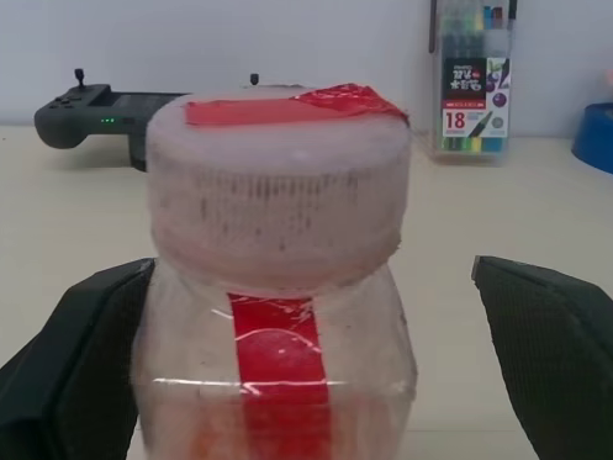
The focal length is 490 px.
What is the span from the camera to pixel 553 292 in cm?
7.7

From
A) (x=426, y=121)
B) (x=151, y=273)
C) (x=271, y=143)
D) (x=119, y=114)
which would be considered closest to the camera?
(x=271, y=143)

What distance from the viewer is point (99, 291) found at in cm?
7.6

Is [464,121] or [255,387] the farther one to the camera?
[464,121]

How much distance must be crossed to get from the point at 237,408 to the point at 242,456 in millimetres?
10

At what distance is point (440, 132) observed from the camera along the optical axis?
0.465 metres

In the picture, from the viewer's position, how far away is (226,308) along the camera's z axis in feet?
0.229

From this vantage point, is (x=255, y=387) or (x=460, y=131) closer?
(x=255, y=387)

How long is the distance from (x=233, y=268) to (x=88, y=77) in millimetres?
502

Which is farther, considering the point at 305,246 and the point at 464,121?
the point at 464,121

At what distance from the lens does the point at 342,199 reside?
62 mm

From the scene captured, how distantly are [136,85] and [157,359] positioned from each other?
0.484 meters

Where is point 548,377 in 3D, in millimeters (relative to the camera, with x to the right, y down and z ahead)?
(37, 23, 77)

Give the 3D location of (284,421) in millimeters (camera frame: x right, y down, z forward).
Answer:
(-3, 28, 70)

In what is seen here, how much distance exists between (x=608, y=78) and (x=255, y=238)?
548 mm

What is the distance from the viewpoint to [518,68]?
0.515 metres

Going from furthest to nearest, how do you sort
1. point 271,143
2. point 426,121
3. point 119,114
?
1. point 426,121
2. point 119,114
3. point 271,143

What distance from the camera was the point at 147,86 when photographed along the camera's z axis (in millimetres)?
497

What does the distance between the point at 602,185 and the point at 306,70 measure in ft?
0.987

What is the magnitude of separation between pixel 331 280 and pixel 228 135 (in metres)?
0.025

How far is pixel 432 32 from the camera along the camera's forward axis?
18.52 inches

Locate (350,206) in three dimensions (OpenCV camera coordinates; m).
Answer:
(0.006, -0.003, 0.063)

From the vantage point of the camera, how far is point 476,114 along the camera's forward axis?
18.18 inches
